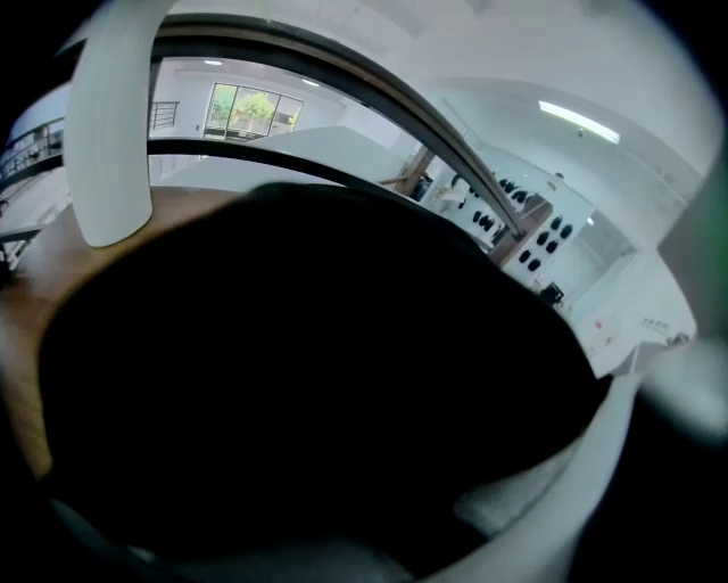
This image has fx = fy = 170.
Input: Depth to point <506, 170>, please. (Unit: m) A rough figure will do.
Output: 2.5
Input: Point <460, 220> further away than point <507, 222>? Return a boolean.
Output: True
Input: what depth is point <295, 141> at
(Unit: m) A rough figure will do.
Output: 1.2
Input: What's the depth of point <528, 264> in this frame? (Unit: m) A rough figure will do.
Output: 2.5
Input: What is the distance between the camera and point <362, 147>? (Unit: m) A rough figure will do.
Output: 1.4
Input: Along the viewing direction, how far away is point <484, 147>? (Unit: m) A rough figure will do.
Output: 2.7
